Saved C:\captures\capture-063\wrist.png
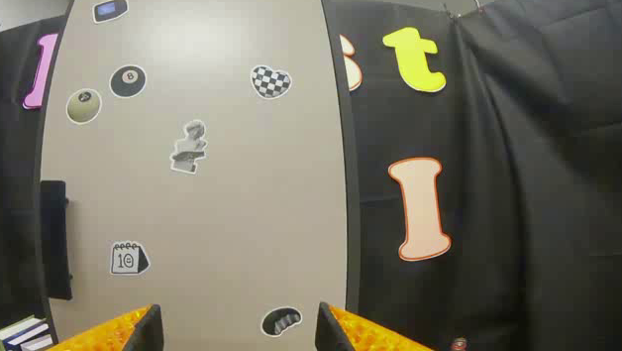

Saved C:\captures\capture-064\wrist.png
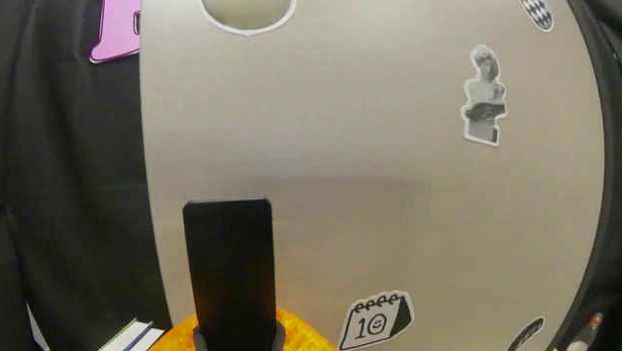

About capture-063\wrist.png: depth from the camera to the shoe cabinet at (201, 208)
331 mm
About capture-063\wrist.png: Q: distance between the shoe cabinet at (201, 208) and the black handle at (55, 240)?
177 mm
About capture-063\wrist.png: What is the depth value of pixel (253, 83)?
363 mm
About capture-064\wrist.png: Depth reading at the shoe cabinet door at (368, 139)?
170 mm
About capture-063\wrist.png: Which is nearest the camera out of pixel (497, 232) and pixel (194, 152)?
pixel (194, 152)
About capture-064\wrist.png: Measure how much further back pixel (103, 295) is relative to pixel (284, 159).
474 mm
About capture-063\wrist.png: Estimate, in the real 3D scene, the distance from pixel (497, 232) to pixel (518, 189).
152 mm
